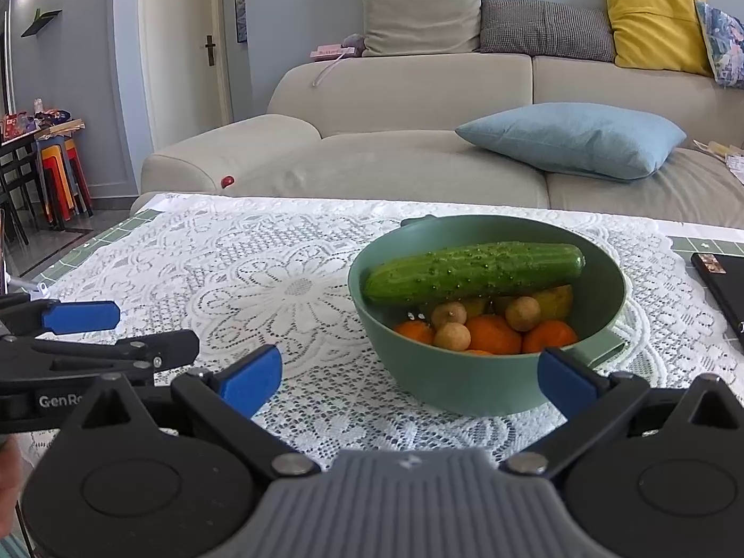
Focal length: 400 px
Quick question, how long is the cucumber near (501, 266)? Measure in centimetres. 15.8 cm
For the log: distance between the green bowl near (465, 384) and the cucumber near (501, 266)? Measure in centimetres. 9.2 cm
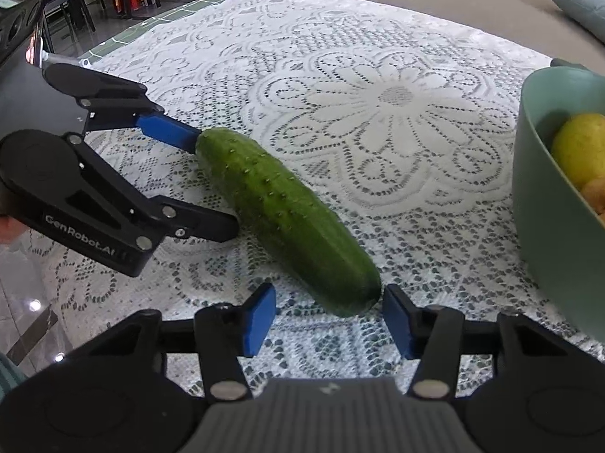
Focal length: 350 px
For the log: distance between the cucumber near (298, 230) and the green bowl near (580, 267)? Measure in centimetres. 11.7 cm
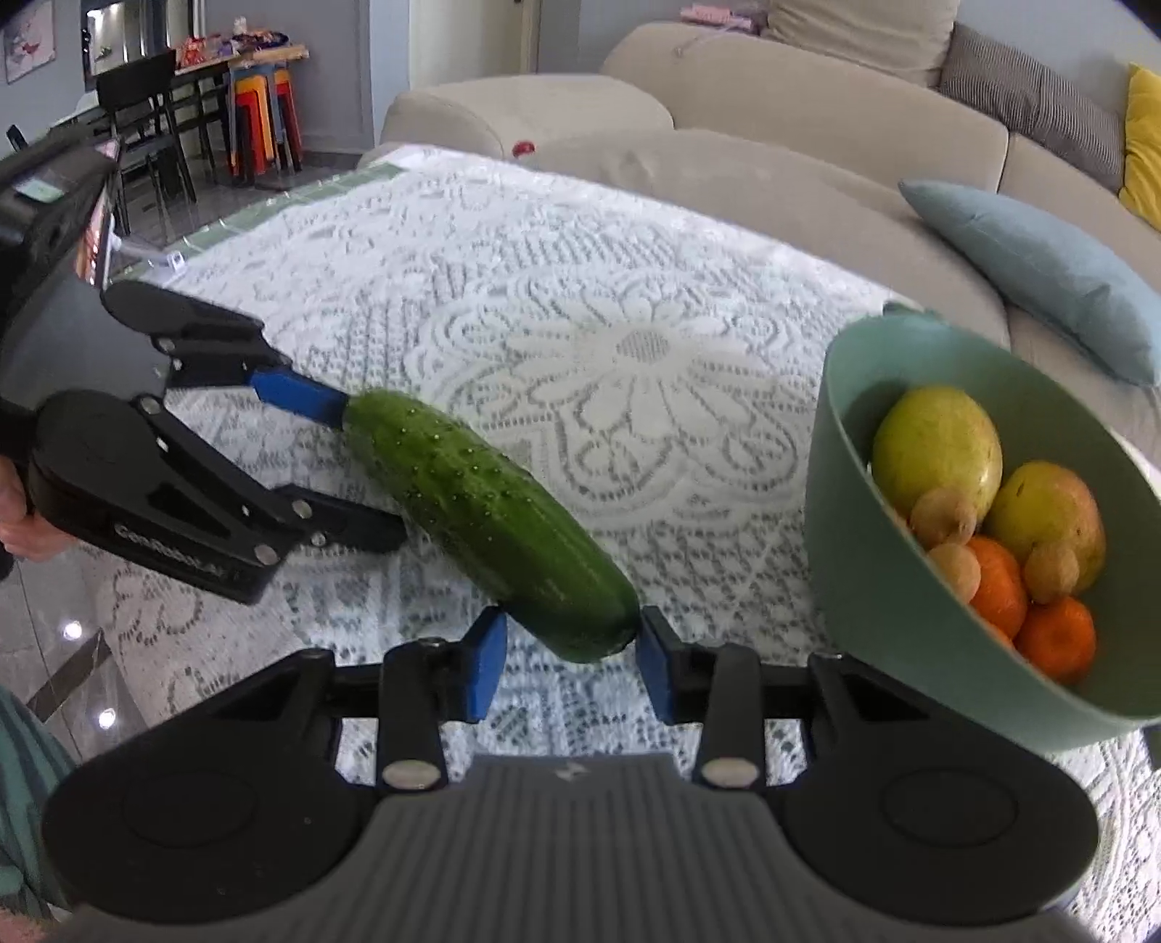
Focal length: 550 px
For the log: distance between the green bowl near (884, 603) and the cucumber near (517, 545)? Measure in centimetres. 9.8 cm
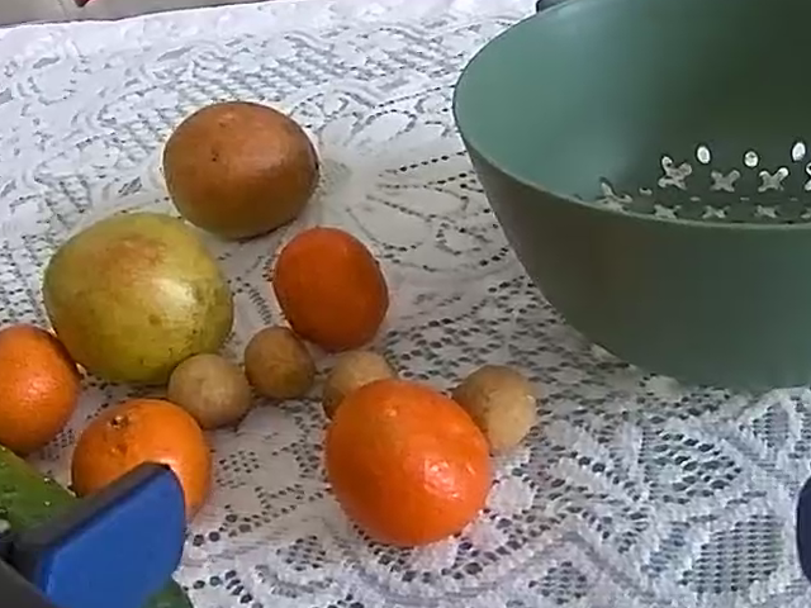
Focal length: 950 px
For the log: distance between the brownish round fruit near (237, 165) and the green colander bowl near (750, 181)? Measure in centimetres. 21.4 cm
